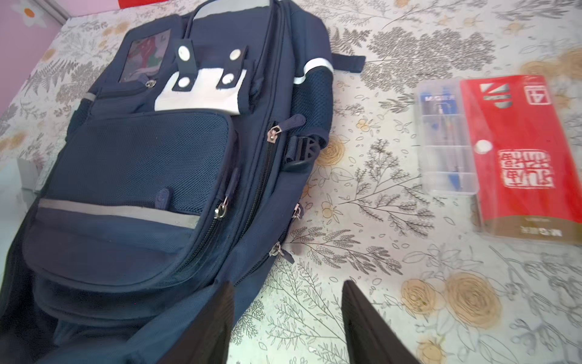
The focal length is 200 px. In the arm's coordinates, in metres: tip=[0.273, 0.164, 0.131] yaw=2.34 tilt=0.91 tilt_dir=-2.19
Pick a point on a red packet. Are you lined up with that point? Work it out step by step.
Red packet: pixel (523, 151)
Where the gripper would land if it went straight down: (312, 283)
Offset right in the image ≈ 0.207 m
Offset up in the image ≈ 0.107 m
Image right, in the arm's axes = (cos(yaw), sin(yaw)) = (cos(2.34), sin(2.34)) = (-0.696, 0.718)
Image up, in the arm's axes = (-sin(yaw), cos(yaw)) = (-0.718, -0.696)
Move = offset right × image right + offset up × image up = 0.207 × (-0.696, 0.718) + 0.107 × (-0.718, -0.696) = (-0.221, 0.074) m
Goal = tip + move = (0.273, 0.164) + (-0.221, 0.074) = (0.052, 0.238) m
Length of the move = √((-0.221)² + 0.074²) = 0.233 m
Lined up (within 0.02 m)? 0.233 ≥ 0.02, so no
